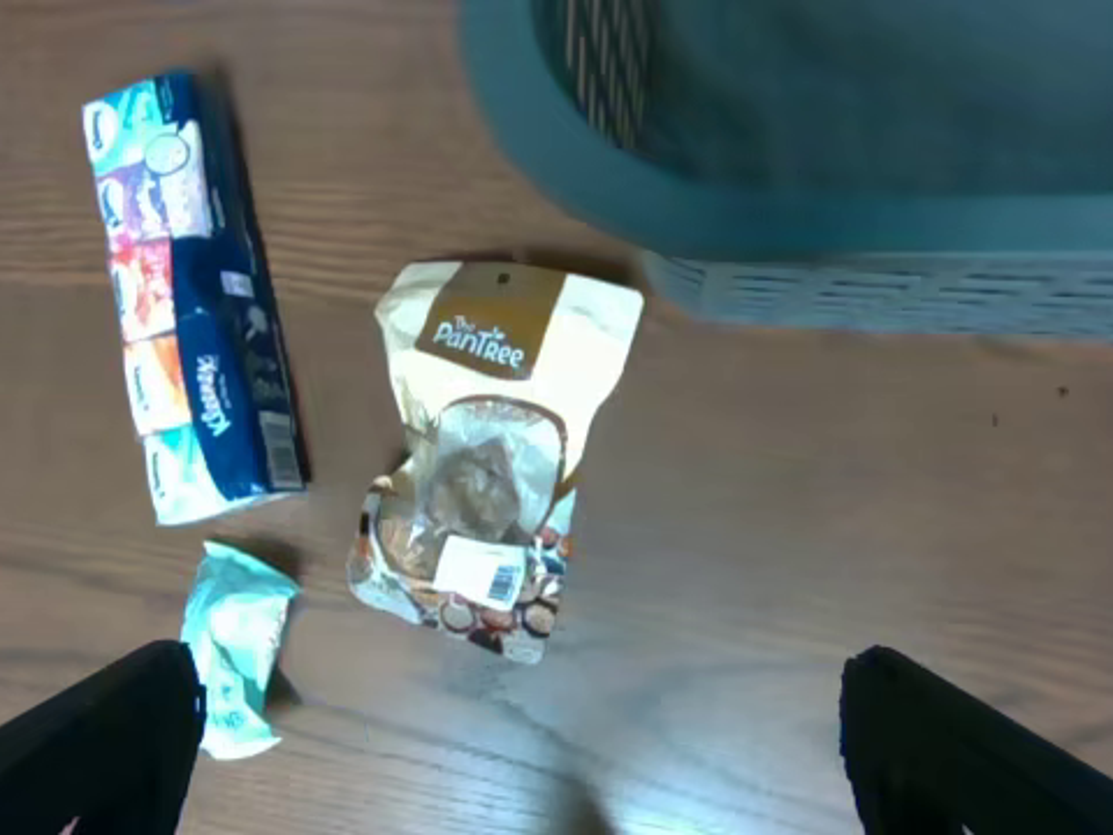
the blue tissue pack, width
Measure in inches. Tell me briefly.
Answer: About 3.6 inches.
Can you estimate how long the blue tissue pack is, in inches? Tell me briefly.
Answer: Around 10.4 inches long.
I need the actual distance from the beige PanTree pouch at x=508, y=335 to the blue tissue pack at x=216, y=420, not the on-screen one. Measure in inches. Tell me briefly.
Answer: Best guess: 6.7 inches.
